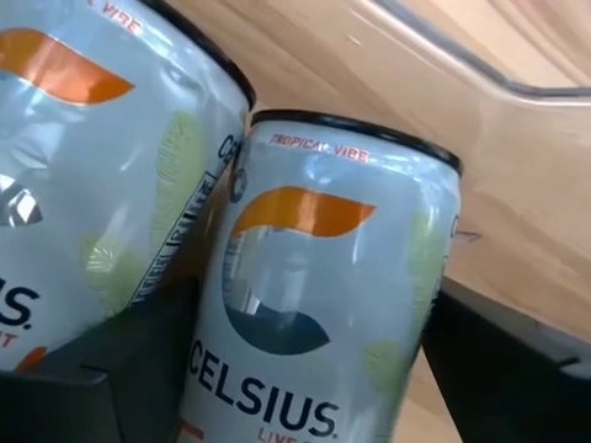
camera-nearest of the surface at [309, 175] and the surface at [514, 119]: surface at [309, 175]
the surface at [276, 89] camera range (millimetres): 119
the surface at [517, 148] camera distance (millimetres): 142
extra depth of the surface at [546, 94] over the surface at [42, 336] (millimetres): 72
real distance the surface at [42, 336] to the surface at [514, 119] (millimetres): 151
the surface at [418, 73] depth from viewpoint (millimetres): 130
d(the surface at [546, 94], the surface at [309, 175]) (millimetres): 111
